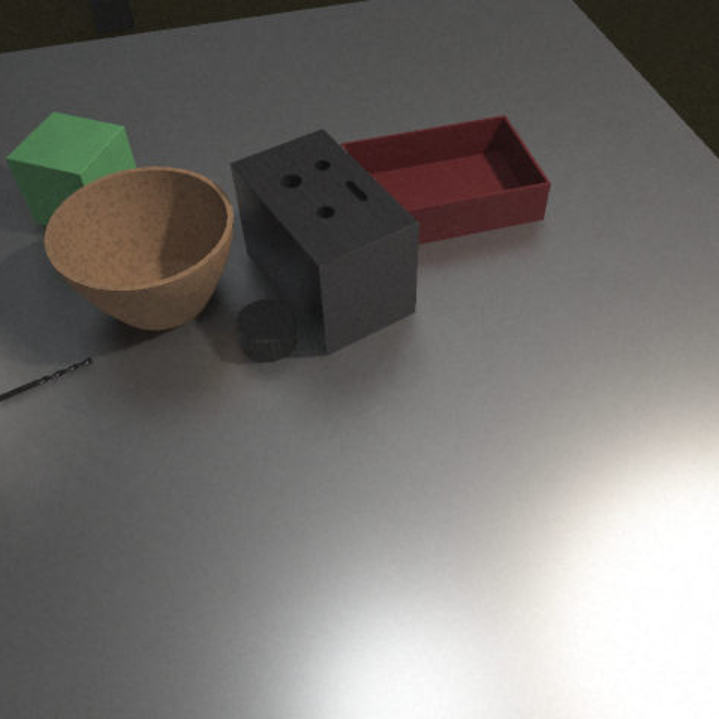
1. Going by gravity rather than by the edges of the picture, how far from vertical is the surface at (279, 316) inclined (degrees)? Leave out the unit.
90
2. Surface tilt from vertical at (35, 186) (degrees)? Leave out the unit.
0
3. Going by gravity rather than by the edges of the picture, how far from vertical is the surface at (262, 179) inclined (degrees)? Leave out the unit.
90
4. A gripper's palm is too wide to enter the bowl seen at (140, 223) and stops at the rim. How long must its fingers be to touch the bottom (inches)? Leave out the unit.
2
